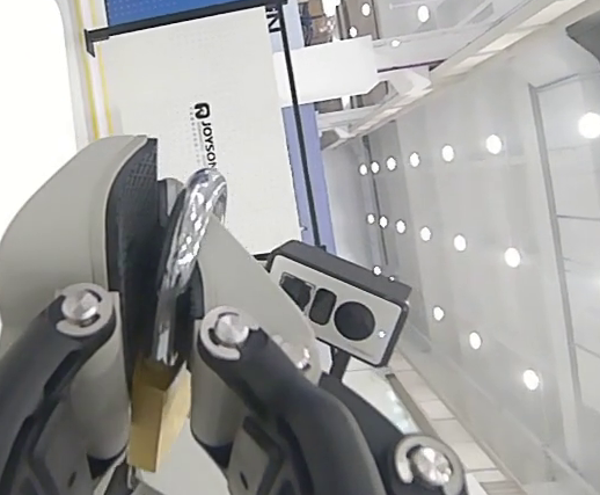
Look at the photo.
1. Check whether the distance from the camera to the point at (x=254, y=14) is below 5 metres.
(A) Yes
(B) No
A
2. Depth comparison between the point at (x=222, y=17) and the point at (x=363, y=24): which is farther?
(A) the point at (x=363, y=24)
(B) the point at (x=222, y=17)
A
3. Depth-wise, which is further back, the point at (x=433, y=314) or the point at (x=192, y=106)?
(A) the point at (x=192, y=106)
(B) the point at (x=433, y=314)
B
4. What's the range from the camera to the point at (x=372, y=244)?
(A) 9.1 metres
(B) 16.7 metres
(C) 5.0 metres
A
